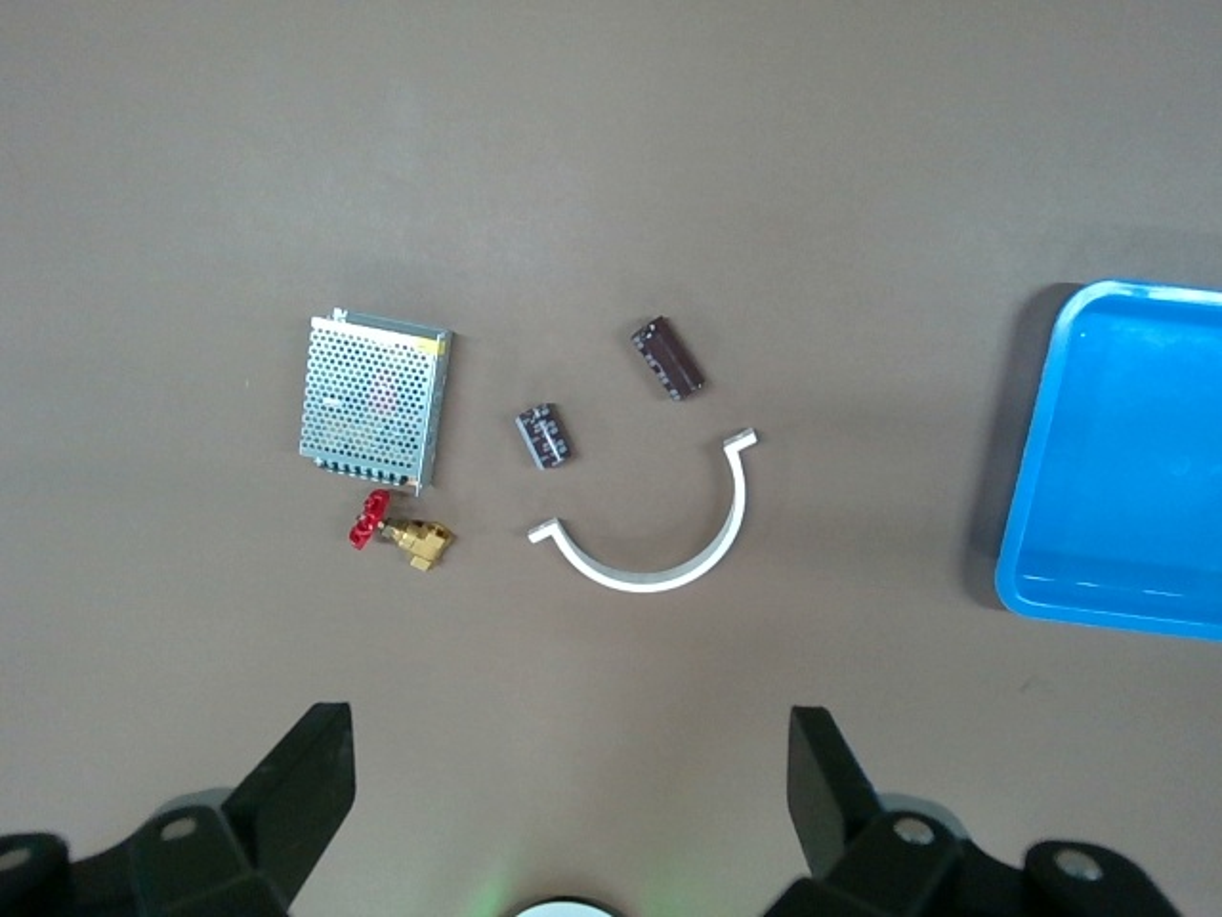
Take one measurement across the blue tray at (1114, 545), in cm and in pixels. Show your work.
True span ≈ 26.2 cm
Edges: (1107, 625), (1143, 285)
Apparent span = √((1143 − 1107)² + (625 − 285)²) = 342 px
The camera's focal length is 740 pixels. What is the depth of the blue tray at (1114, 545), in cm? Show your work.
Depth = focal length × true span ÷ apparent span = 740 × 26.2 ÷ 342 = 56.7 cm
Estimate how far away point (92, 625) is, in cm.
66.4
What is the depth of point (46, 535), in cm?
64.7
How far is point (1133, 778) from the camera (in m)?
0.64
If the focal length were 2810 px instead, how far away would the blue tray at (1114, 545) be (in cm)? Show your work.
Depth = focal length × true span ÷ apparent span = 2810 × 26.2 ÷ 342 = 215.3 cm
